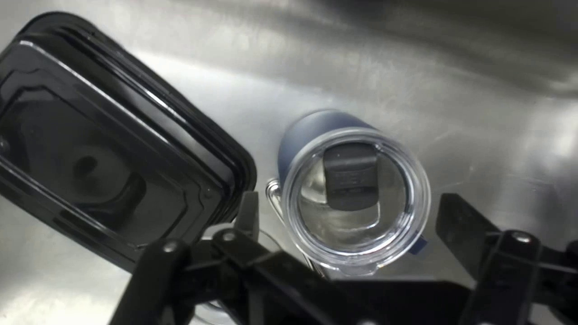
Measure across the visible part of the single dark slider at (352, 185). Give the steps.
True size ≈ 4.3 cm
Opposite edges: (349, 142), (355, 211)
Apparent size = √((355 - 349)² + (211 - 142)²) = 69 px
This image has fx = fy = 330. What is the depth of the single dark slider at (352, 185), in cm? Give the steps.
Distance from the camera = focal length · true size / apparent size = 330 · 4.3 / 69 = 20.6 cm
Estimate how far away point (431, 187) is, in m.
0.309
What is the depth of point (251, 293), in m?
0.097
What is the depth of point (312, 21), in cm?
26.7
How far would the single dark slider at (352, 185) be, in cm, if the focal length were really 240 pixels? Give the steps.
Distance from the camera = focal length · true size / apparent size = 240 · 4.3 / 69 = 15.0 cm
